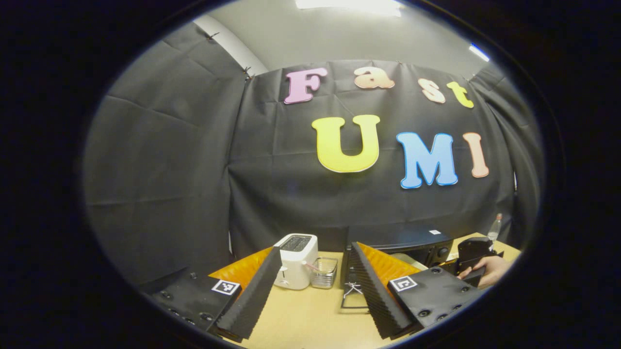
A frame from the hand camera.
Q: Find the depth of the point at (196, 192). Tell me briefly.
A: The distance from the camera to the point at (196, 192) is 0.556 metres.
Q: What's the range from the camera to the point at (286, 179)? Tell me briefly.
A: The distance from the camera to the point at (286, 179) is 0.769 metres.
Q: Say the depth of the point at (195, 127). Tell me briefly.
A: The range from the camera to the point at (195, 127) is 0.571 metres.
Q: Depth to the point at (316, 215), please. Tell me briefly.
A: The point at (316, 215) is at a depth of 0.727 metres.
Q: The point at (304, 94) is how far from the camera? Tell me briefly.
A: The distance from the camera to the point at (304, 94) is 0.865 metres.
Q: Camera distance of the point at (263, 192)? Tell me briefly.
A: Seen from the camera, the point at (263, 192) lies at a depth of 0.789 metres.
